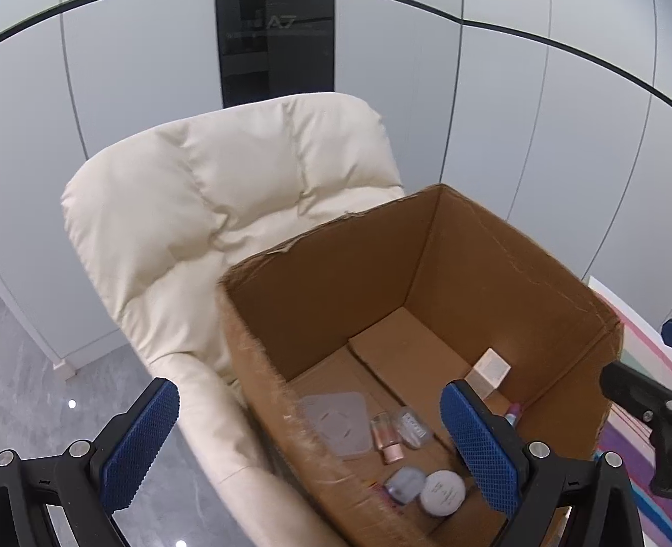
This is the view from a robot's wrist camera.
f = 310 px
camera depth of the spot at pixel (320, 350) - 0.387 meters
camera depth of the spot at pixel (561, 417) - 0.234 meters
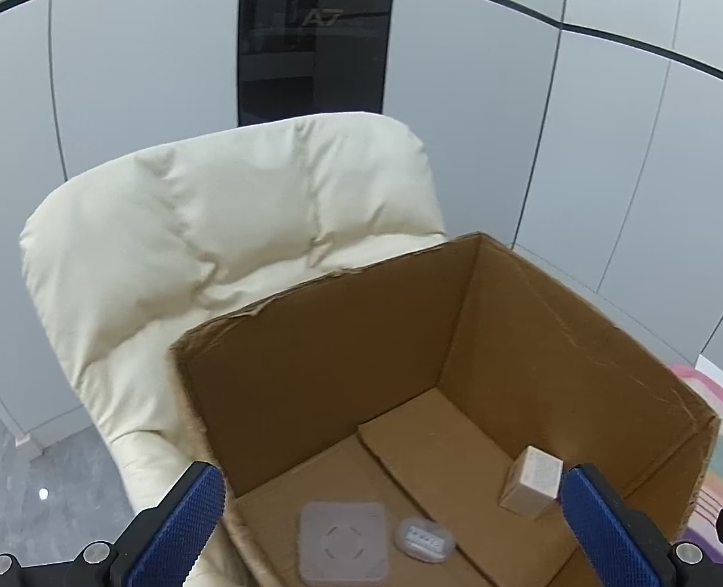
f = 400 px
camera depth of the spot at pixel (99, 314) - 0.302 meters
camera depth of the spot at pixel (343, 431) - 0.404 meters
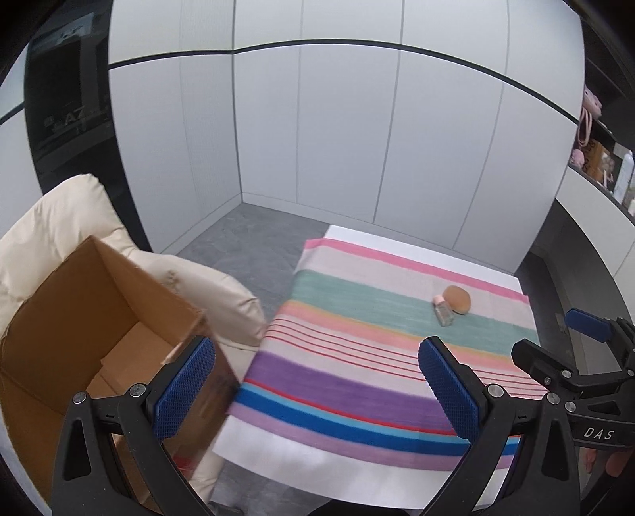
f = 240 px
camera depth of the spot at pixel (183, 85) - 0.772 meters
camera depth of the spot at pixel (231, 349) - 0.396 meters
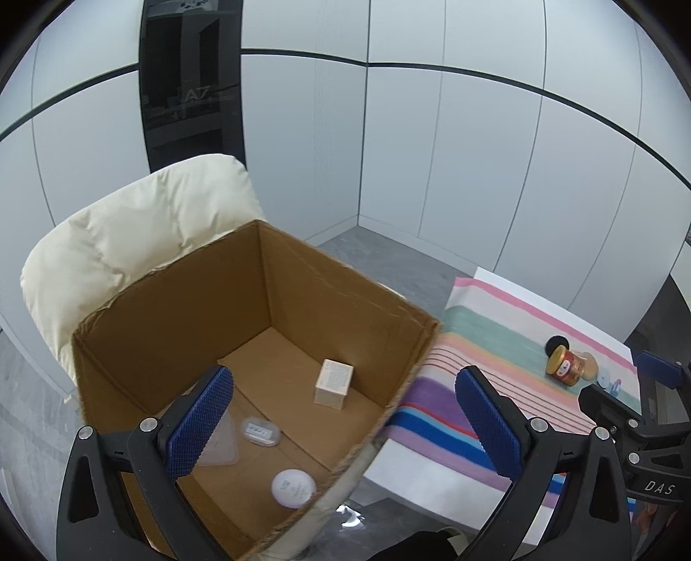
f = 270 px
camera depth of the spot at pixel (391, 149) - 1.261 meters
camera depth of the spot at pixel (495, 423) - 0.069 meters
